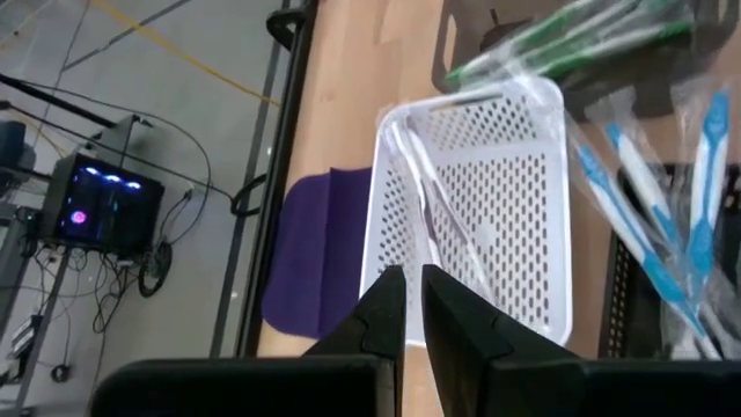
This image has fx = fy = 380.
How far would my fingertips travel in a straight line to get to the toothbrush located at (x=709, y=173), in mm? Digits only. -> 224
